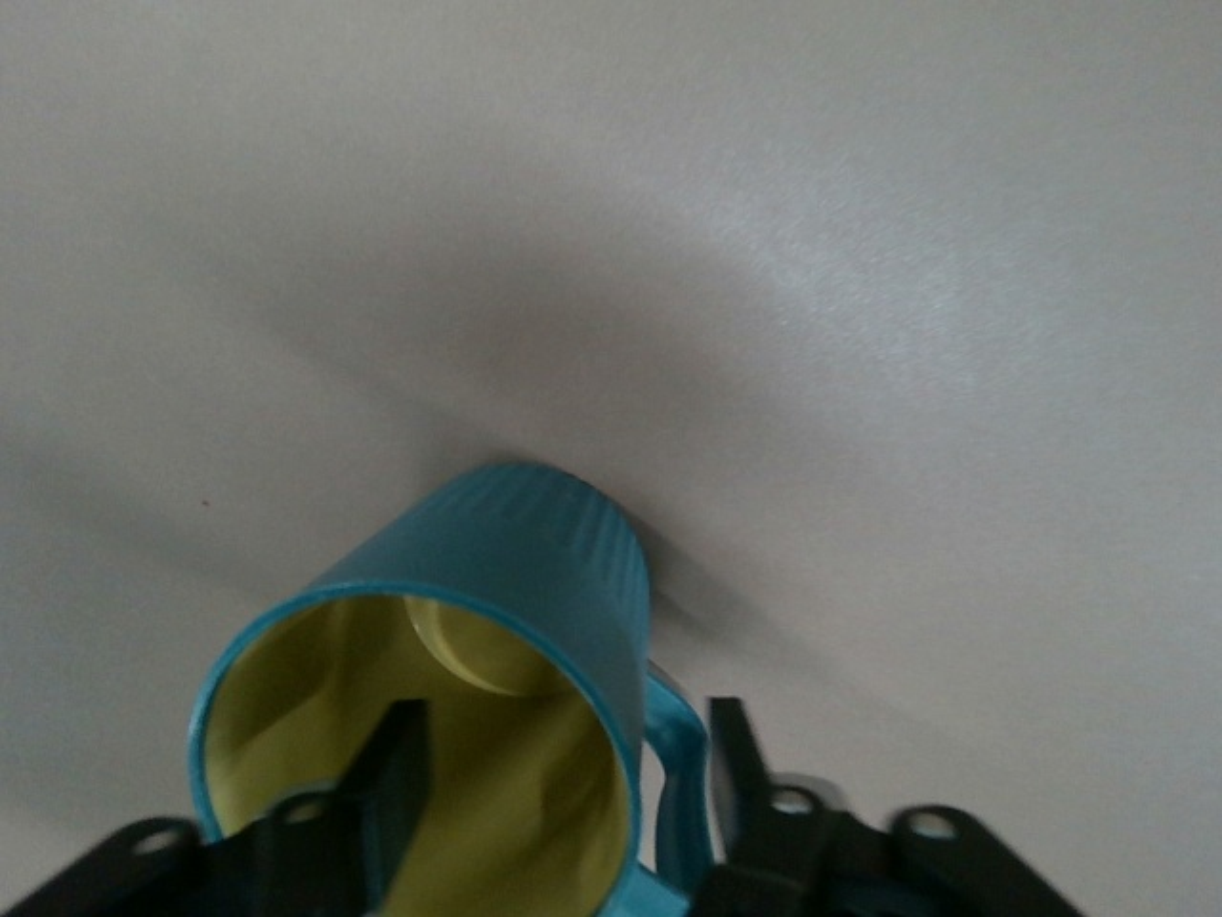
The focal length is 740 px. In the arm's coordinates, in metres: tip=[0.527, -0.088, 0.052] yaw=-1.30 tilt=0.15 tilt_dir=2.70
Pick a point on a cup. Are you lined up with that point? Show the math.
Cup: pixel (501, 650)
Going straight down, the gripper lands at: (593, 626)
Error right in the picture ≈ -0.027 m
Error up in the picture ≈ -0.007 m
Picture right, in the arm's axes = (cos(yaw), sin(yaw)) = (cos(-1.30), sin(-1.30)) = (0.267, -0.964)
Picture up, in the arm's axes = (-sin(yaw), cos(yaw)) = (0.964, 0.267)
Move = error right × picture right + error up × picture up = -0.027 × (0.267, -0.964) + (-0.007) × (0.964, 0.267) = (-0.014, 0.024) m
New position = tip + move = (0.527, -0.088) + (-0.014, 0.024) = (0.513, -0.064) m
Distance to move = √((-0.014)² + 0.024²) = 0.028 m
Lined up (within 0.02 m)? 0.028 ≥ 0.02, so no
